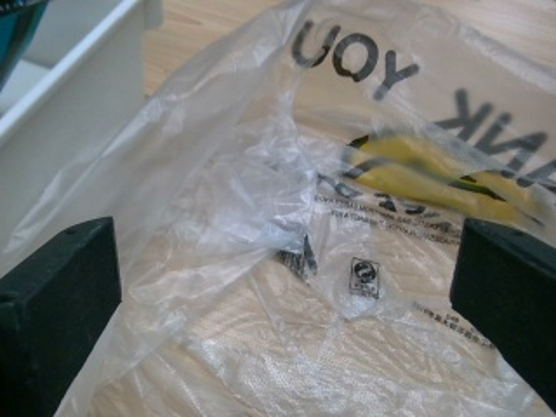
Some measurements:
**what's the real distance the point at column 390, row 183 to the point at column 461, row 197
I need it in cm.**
~3.7 cm

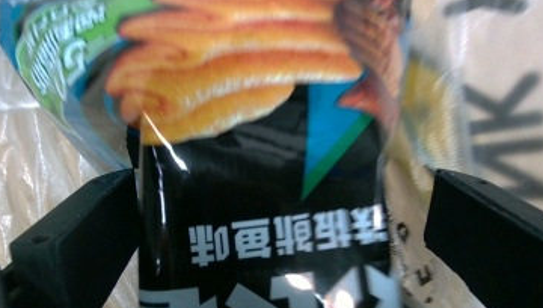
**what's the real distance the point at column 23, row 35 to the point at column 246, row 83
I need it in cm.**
~7.8 cm

